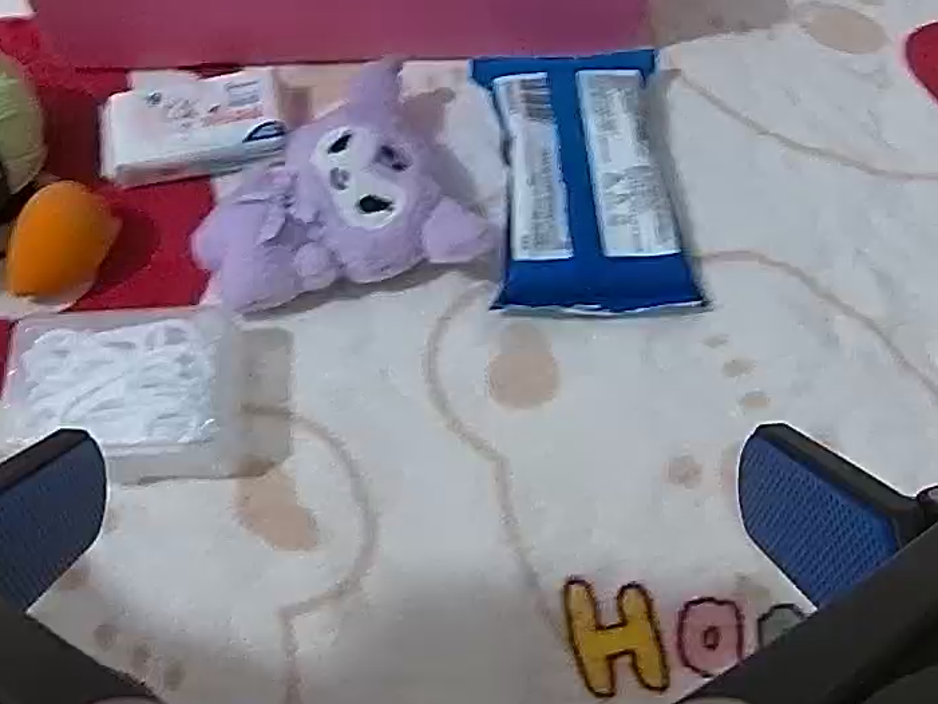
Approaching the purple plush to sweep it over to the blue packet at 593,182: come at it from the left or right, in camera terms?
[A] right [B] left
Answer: B
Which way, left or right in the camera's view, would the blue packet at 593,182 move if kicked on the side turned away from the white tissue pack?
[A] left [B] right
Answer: A
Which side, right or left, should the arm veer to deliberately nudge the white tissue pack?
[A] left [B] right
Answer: A
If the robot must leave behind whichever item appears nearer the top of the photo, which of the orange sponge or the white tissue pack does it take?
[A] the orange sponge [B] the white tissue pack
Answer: A
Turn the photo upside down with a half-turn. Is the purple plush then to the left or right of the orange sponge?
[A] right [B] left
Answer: B
